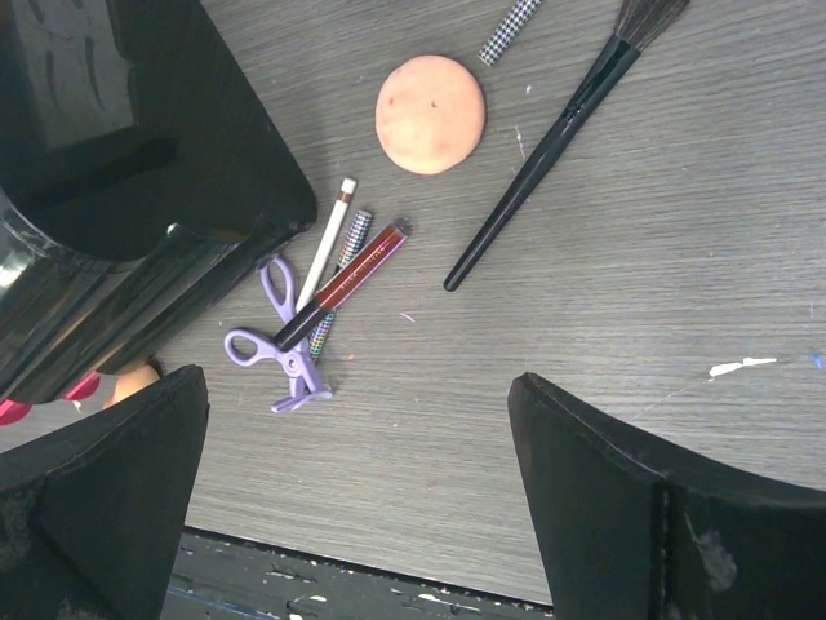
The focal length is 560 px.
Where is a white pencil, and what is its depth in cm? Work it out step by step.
Position in the image: (349, 184)
Endpoints: (302, 307), (352, 178)
Apparent size = √((352 − 302)² + (307 − 178)²) = 138 px
True size ≈ 8.6 cm
Distance = focal length × true size / apparent size = 560 × 8.6 / 138 = 34.9 cm
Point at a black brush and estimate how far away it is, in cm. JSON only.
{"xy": [612, 67], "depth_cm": 24.9}
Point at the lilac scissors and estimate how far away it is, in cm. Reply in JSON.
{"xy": [307, 386], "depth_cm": 35.0}
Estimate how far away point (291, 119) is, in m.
0.334
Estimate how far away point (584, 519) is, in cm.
9.9
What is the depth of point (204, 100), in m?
0.273
